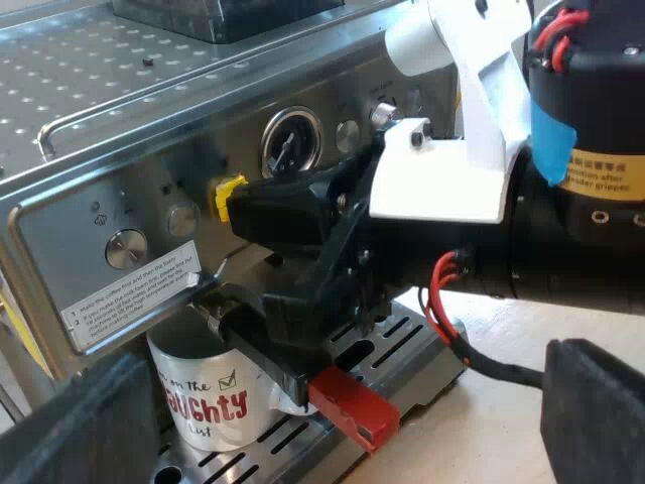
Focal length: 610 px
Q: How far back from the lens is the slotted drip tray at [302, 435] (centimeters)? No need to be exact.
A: 46
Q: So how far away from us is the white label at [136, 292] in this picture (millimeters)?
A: 289
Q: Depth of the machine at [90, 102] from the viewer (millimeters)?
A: 291
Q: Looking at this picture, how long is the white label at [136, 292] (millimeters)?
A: 69
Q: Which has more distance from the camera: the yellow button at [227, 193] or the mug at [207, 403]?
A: mug
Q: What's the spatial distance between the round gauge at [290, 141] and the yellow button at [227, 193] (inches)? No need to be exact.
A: 2
